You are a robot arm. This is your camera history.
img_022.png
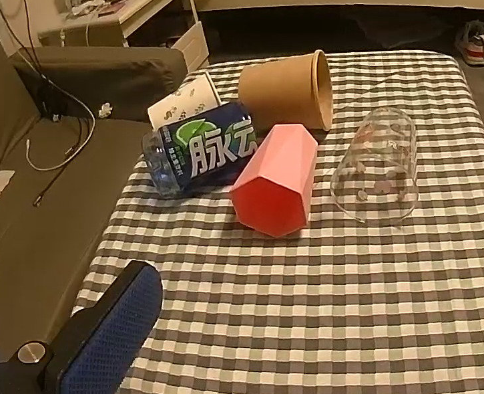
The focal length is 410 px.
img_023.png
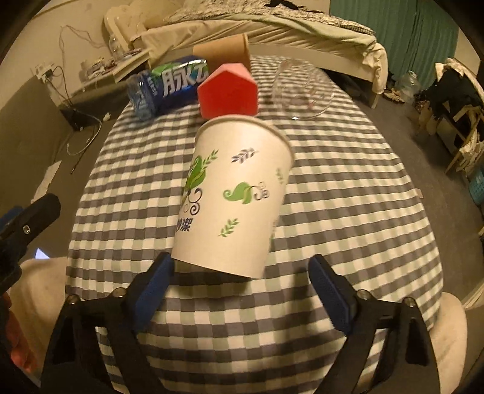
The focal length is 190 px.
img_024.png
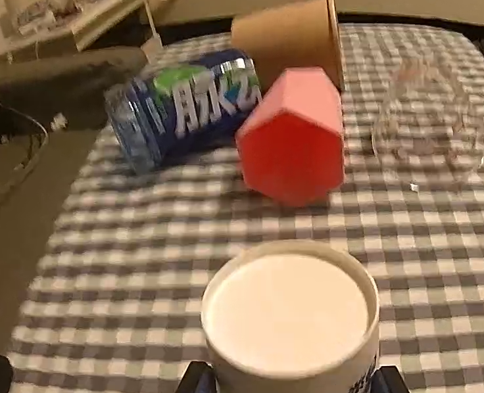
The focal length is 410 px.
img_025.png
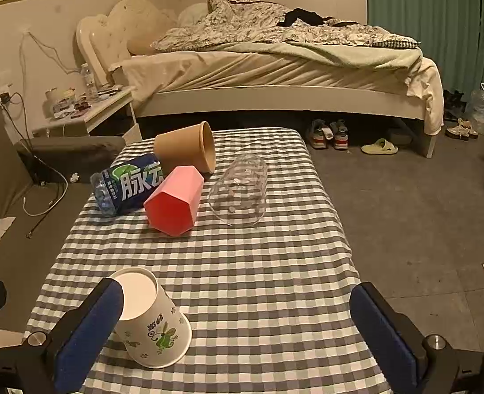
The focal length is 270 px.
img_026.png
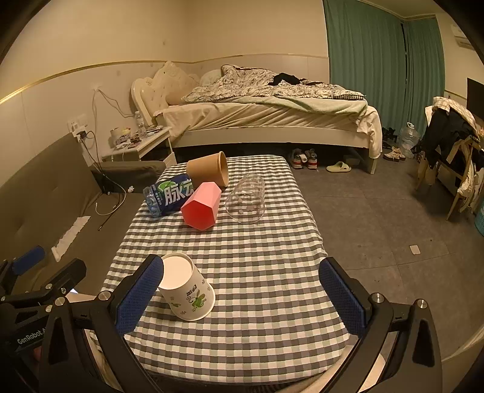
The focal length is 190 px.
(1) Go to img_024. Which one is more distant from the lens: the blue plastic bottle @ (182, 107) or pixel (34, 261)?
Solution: pixel (34, 261)
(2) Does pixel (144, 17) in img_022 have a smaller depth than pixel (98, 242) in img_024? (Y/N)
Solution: N
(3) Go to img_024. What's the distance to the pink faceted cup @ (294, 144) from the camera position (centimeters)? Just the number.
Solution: 22.7
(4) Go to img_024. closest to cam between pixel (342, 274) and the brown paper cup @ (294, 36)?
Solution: pixel (342, 274)
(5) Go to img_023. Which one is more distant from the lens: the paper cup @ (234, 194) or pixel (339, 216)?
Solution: pixel (339, 216)
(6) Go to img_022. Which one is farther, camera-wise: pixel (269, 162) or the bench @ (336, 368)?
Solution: pixel (269, 162)
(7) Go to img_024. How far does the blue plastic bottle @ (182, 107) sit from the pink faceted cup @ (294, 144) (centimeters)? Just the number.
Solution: 9.4
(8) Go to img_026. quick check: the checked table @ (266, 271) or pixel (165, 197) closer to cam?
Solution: checked table @ (266, 271)
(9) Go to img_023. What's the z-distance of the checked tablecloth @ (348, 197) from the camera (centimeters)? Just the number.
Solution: 14.9
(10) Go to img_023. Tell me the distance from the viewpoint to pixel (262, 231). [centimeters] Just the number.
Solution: 8.7
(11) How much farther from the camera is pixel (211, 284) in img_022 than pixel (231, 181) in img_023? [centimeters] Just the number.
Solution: 25.6
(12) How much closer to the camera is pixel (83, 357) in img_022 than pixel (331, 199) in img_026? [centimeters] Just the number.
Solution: 109.8
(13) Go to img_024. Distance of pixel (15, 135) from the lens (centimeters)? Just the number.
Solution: 87.9
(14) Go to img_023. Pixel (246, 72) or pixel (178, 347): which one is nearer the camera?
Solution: pixel (178, 347)
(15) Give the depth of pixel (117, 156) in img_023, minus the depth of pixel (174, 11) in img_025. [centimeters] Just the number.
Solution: -219.0
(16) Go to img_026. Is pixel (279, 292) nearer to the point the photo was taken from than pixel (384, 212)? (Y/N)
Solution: Y
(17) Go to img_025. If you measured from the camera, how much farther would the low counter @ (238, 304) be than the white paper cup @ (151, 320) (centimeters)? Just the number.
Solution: 7.8
